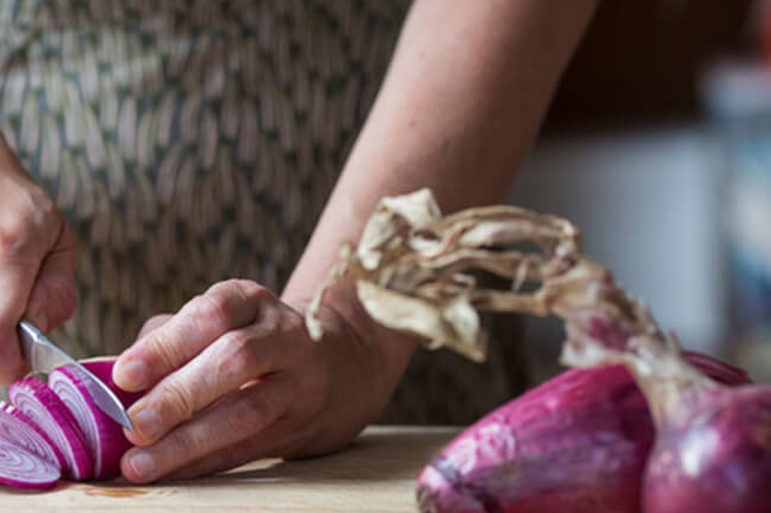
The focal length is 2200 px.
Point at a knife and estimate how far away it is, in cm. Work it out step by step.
Location: (59, 359)
Edges: (18, 329), (130, 419)
Apparent size = √((130 - 18)² + (419 - 329)²) = 144 px
True size ≈ 5.1 cm
Distance = focal length · true size / apparent size = 2200 · 5.1 / 144 = 77.9 cm
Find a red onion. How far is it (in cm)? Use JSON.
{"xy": [550, 462], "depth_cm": 64.4}
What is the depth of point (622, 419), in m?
0.645
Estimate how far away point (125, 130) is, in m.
0.935
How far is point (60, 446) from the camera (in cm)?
75.8
